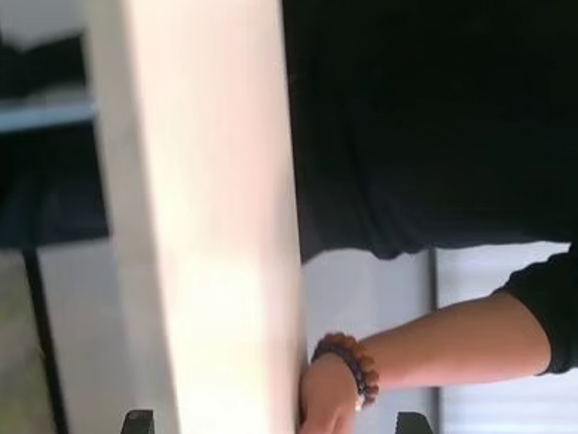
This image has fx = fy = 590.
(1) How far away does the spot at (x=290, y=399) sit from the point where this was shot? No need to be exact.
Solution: 0.46m
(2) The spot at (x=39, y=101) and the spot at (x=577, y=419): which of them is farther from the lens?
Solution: the spot at (x=577, y=419)
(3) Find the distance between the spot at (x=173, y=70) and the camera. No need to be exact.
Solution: 0.23m
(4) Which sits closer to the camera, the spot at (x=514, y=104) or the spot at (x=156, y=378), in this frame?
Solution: the spot at (x=156, y=378)
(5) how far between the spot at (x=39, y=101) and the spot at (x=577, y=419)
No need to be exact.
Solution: 1.33m
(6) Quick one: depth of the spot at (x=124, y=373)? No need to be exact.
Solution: 1.47m
